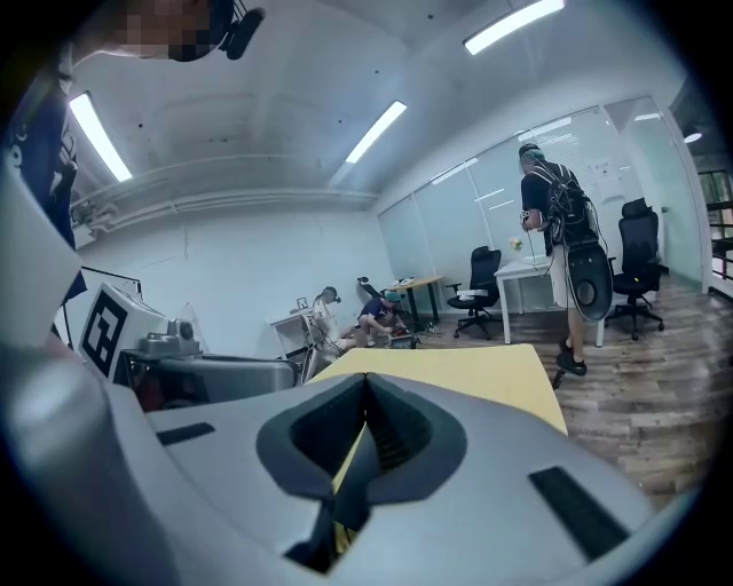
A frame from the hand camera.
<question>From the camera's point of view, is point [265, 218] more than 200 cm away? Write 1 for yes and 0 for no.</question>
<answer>1</answer>
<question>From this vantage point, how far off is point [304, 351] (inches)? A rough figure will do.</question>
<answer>110 in</answer>
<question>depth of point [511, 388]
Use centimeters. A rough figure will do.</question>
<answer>26 cm</answer>
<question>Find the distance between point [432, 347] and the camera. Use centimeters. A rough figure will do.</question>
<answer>198 cm</answer>
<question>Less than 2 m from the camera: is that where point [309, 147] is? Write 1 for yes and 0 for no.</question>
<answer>0</answer>
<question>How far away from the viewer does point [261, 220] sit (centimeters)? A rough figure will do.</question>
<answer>277 cm</answer>
